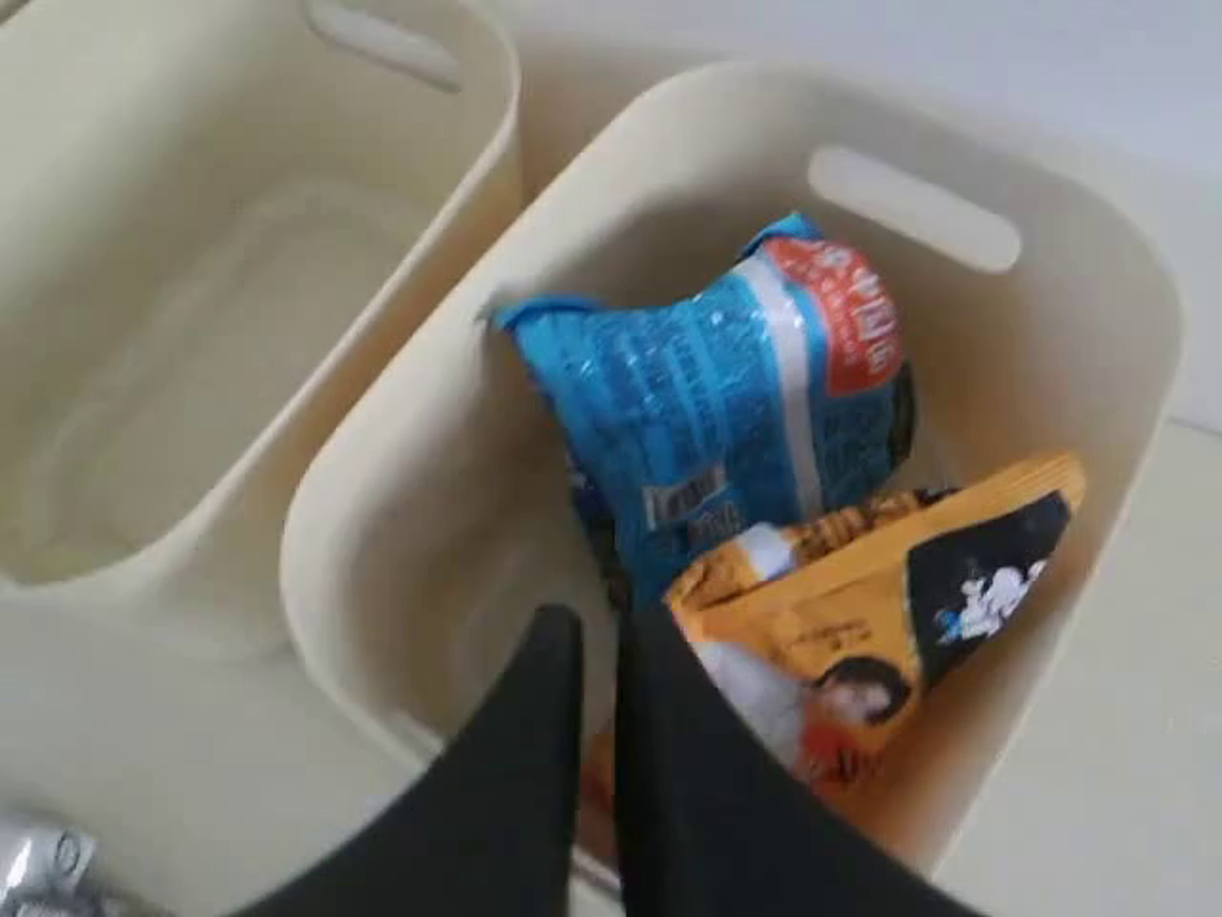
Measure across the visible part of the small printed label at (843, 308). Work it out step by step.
Physical span: about 5.0 cm
Edges: (813, 242), (878, 384)
Span in pixels = sqrt((878 - 813)^2 + (384 - 242)^2) = 156 px
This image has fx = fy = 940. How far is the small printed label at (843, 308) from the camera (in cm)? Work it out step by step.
Distance from the camera = focal length * physical span / span in pixels = 940 * 5.0 / 156 = 30.1 cm
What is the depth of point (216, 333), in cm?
42.4
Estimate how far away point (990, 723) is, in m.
0.217
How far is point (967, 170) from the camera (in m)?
0.291
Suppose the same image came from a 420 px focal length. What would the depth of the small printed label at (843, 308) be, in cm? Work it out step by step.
Distance from the camera = focal length * physical span / span in pixels = 420 * 5.0 / 156 = 13.5 cm
